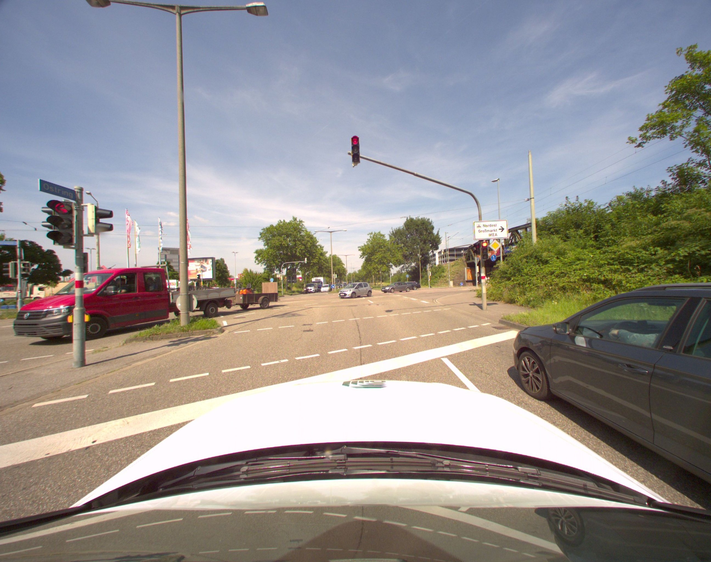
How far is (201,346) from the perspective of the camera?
259 inches

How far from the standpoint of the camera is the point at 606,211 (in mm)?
17357

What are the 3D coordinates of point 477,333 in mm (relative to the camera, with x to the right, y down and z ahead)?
(3209, 1470, 7307)

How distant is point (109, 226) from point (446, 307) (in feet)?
43.6

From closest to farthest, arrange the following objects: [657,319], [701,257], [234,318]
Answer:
[657,319] → [701,257] → [234,318]

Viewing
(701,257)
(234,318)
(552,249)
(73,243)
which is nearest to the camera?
(73,243)

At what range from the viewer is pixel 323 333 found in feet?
25.5

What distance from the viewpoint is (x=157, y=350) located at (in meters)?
6.19

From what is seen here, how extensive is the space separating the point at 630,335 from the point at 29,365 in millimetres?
9726

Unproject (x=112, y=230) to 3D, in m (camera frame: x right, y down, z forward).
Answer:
(-4.97, -0.96, 5.32)

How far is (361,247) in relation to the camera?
5987 cm

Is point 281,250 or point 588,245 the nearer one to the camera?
point 588,245

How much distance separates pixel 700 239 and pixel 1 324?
29.2 metres

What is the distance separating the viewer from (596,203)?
716 inches

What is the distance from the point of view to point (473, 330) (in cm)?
777

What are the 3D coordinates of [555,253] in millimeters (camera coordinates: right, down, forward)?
(10895, -1437, 14860)

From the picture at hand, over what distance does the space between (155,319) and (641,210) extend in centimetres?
2439

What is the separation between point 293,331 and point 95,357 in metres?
4.48

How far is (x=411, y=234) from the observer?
64.7 meters

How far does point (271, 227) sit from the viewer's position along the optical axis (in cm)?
4523

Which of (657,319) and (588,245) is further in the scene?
(588,245)

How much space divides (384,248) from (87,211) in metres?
53.2

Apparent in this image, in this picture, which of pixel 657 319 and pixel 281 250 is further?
pixel 281 250
